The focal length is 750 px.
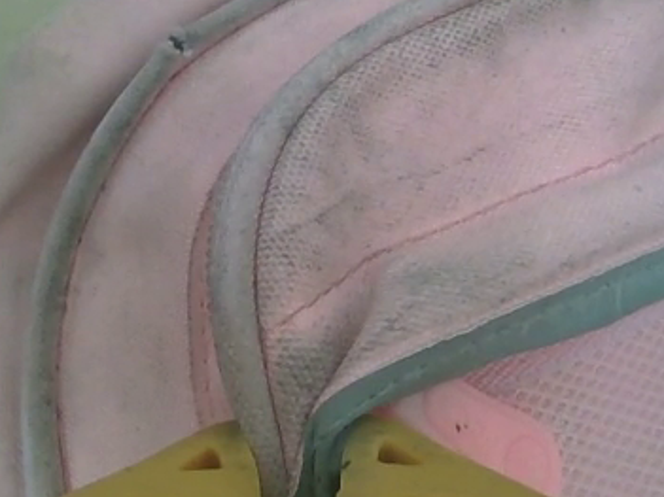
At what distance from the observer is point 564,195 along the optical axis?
115 mm

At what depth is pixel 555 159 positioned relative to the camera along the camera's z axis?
0.12 m

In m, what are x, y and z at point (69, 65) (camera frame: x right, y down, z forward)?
(-0.047, -0.033, 0.129)

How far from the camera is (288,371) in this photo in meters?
0.09

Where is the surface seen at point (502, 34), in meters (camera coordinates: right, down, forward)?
(0.028, -0.035, 0.119)

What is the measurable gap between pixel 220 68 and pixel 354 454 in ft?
0.22

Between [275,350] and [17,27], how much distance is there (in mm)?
175

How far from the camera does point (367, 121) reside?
11.2 centimetres

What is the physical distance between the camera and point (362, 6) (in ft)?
0.39

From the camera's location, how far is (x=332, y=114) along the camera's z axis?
0.359 feet

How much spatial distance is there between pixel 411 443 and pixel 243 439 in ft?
0.06

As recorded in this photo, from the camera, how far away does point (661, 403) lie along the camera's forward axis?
131mm

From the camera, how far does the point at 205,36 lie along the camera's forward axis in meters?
0.12

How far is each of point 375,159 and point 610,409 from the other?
0.195 feet

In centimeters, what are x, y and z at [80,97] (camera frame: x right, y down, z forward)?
(-4.5, -2.7, 13.0)

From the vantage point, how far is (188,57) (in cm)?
12.3
